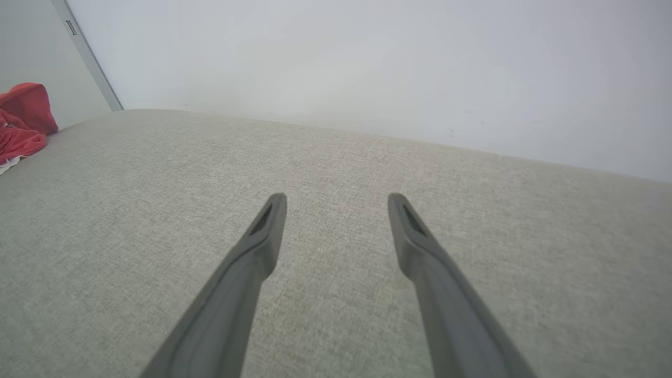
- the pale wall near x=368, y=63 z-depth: 16.0 in
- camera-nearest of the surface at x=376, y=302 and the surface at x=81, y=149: the surface at x=376, y=302
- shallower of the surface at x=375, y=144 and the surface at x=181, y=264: the surface at x=181, y=264
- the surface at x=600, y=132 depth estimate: 12.8 in
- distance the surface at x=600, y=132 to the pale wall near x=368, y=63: 13.2 in
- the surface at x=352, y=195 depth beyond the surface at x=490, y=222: 1.3 in
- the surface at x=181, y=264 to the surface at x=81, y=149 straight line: 11.6 in
